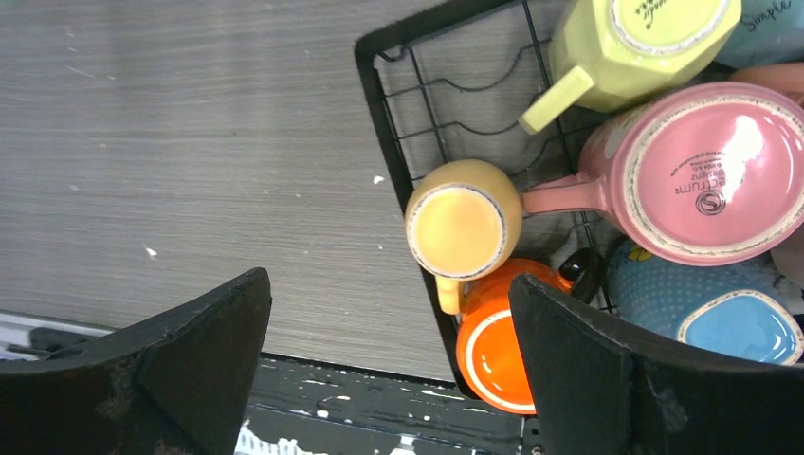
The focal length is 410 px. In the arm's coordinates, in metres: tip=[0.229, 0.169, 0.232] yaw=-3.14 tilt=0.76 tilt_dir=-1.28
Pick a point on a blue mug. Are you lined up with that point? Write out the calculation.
Blue mug: at (713, 307)
Where the gripper would land, going straight down: (433, 240)
Gap right in the picture ≈ 0.145 m
Gap up in the picture ≈ -0.029 m
Picture right, in the arm's axes = (cos(yaw), sin(yaw)) = (cos(-3.14), sin(-3.14)) = (-1.000, -0.002)
Picture up, in the arm's axes = (-sin(yaw), cos(yaw)) = (0.002, -1.000)
Move = gap right · picture right + gap up · picture up = 0.145 · (-1.000, -0.002) + (-0.029) · (0.002, -1.000) = (-0.145, 0.029) m
Target = tip + move = (0.229, 0.169) + (-0.145, 0.029) = (0.084, 0.198) m
Distance to move = √((-0.145)² + 0.029²) = 0.148 m
Lined up (within 0.02 m)? 0.148 ≥ 0.02, so no
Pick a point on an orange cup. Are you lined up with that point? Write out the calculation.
Orange cup: at (489, 355)
Where the gripper would land, going straight down: (433, 240)
Gap right in the picture ≈ 0.034 m
Gap up in the picture ≈ -0.078 m
Picture right, in the arm's axes = (cos(yaw), sin(yaw)) = (cos(-3.14), sin(-3.14)) = (-1.000, -0.002)
Picture up, in the arm's axes = (-sin(yaw), cos(yaw)) = (0.002, -1.000)
Move = gap right · picture right + gap up · picture up = 0.034 · (-1.000, -0.002) + (-0.078) · (0.002, -1.000) = (-0.034, 0.078) m
Target = tip + move = (0.229, 0.169) + (-0.034, 0.078) = (0.195, 0.247) m
Distance to move = √((-0.034)² + 0.078²) = 0.085 m
Lined up (within 0.02 m)? 0.085 ≥ 0.02, so no
